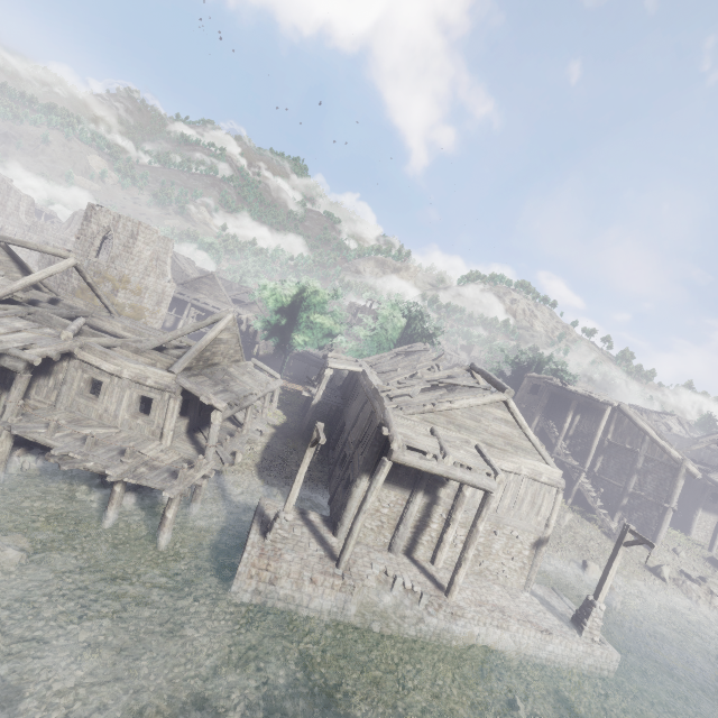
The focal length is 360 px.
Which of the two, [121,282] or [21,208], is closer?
[121,282]

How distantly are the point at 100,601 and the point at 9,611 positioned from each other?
202cm

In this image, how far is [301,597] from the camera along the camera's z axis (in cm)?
1272

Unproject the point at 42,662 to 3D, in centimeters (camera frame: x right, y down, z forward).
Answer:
(-768, 736, 870)

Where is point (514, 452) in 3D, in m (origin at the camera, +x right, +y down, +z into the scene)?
(7.20, 4.34, 16.62)

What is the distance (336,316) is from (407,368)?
1495cm

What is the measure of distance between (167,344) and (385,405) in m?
14.6

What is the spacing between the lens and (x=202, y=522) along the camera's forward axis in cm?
1537

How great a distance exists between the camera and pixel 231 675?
981 centimetres

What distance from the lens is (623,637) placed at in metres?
17.2

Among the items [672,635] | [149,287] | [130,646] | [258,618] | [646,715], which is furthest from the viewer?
[149,287]

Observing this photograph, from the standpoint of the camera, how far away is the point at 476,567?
16.8 metres

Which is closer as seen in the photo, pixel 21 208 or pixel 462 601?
pixel 462 601

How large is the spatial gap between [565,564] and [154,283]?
1513 inches

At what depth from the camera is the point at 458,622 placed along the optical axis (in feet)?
44.8

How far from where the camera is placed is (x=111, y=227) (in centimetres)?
3019

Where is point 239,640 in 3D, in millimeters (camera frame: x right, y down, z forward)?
(-3635, 8550, 10922)

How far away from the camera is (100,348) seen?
623 inches

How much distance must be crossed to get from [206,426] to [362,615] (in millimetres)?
11480

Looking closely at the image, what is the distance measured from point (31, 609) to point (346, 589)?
9.14 m

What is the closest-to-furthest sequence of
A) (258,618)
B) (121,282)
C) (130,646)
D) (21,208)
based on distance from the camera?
1. (130,646)
2. (258,618)
3. (121,282)
4. (21,208)

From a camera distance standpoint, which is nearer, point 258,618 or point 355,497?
point 258,618

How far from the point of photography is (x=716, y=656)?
18016mm
